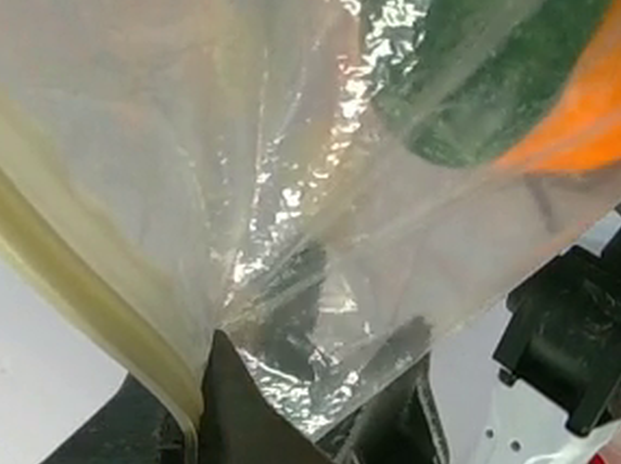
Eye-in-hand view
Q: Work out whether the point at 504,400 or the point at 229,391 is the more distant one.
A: the point at 504,400
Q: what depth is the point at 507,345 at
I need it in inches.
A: about 19.6 in
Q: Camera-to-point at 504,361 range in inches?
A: about 19.7 in
